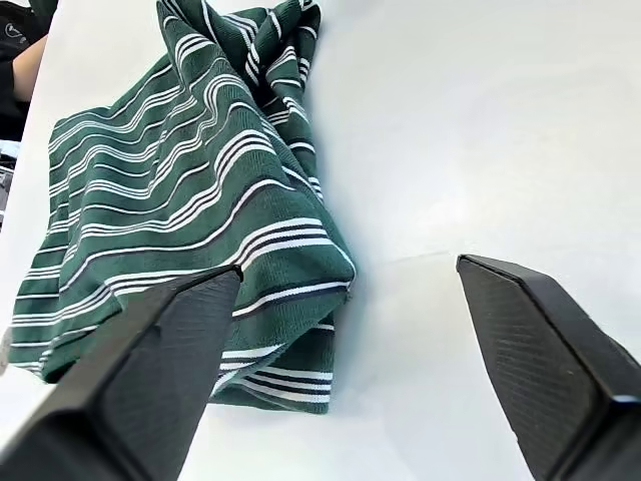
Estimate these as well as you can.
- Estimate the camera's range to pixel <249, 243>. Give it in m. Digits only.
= 0.129
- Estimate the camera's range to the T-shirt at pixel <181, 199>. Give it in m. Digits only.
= 0.185
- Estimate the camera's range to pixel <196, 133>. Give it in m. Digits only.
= 0.190
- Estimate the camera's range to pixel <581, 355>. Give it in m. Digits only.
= 0.053
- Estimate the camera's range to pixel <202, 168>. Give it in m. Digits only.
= 0.178
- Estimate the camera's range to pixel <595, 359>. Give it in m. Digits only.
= 0.052
